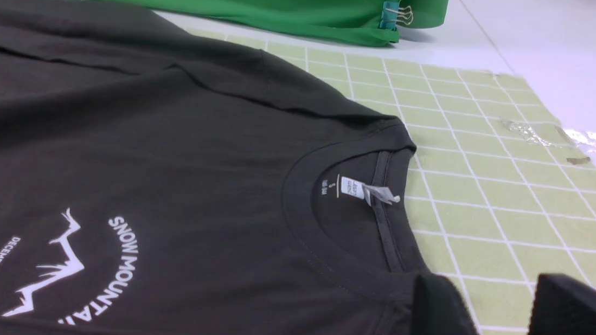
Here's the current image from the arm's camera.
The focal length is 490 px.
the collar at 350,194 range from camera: 35.6 cm
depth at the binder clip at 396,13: 63.2 cm
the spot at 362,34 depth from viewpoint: 62.6 cm
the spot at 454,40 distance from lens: 66.7 cm
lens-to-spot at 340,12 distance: 63.8 cm
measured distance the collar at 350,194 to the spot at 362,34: 33.2 cm
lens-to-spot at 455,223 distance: 35.5 cm
